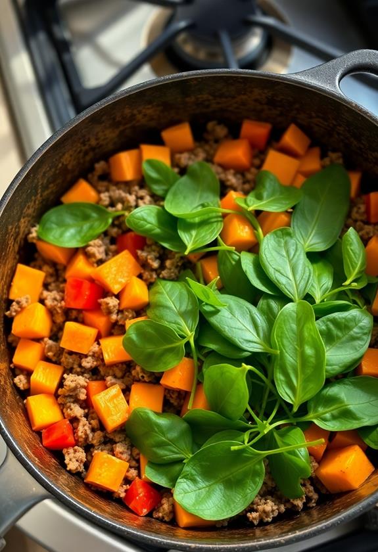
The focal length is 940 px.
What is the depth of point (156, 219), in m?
0.53
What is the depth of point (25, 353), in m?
0.53
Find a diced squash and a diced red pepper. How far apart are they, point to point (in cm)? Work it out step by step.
Diced squash: pixel (344, 469), depth: about 49.0 cm
Diced red pepper: pixel (141, 497), depth: about 50.1 cm
Offset across the image: about 10.8 cm
Depth offset = 50.1 - 49.0 = 1.1 cm
Distance = sqrt(offset across the image^2 + depth offset^2) = sqrt(10.8^2 + 1.1^2) = 10.9 cm
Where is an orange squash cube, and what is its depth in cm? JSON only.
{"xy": [117, 271], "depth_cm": 53.1}
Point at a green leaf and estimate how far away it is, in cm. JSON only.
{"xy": [298, 353], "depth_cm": 48.3}
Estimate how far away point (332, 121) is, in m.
0.54
